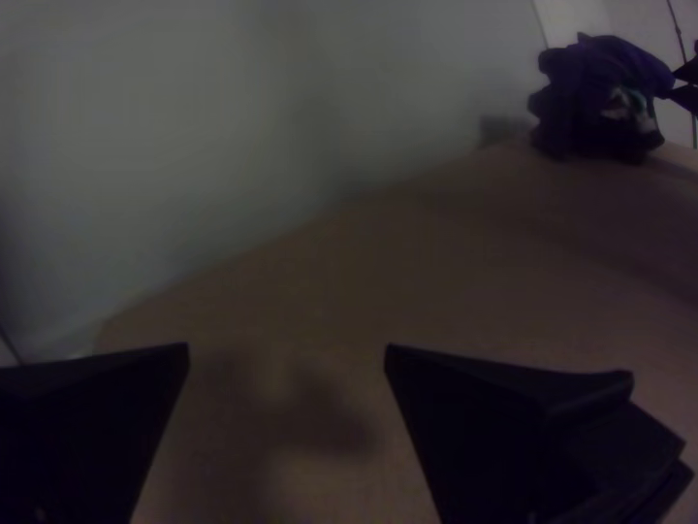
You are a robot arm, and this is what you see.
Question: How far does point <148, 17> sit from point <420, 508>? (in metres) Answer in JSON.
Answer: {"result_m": 0.779}

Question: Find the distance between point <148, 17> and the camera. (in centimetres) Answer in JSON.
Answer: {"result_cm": 42.8}

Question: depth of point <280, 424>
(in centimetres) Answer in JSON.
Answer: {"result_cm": 20.0}

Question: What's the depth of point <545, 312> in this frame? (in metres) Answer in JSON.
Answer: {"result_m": 0.229}

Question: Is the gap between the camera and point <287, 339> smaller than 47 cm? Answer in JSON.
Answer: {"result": true}

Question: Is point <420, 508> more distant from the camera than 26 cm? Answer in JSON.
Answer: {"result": false}

